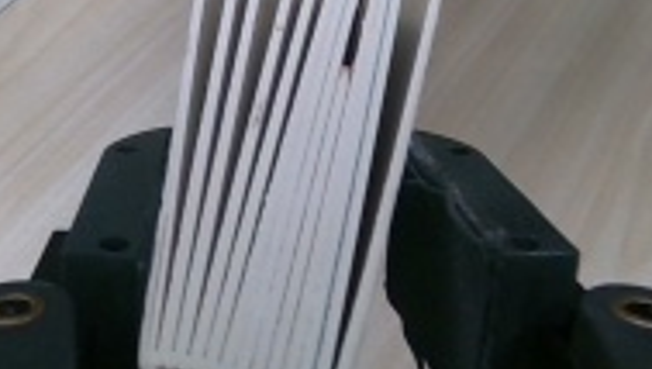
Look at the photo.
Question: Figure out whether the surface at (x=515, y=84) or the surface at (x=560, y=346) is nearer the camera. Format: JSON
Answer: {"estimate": "surface at (x=560, y=346)"}

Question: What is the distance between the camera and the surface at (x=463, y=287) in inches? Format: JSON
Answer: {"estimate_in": 3.2}

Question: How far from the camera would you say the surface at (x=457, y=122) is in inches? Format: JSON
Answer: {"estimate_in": 9.5}

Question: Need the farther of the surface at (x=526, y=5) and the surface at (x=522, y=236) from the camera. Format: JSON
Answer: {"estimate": "surface at (x=526, y=5)"}

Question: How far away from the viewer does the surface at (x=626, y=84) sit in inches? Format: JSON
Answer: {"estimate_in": 10.3}

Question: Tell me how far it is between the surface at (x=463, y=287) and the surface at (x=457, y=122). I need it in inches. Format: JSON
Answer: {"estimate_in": 6.5}

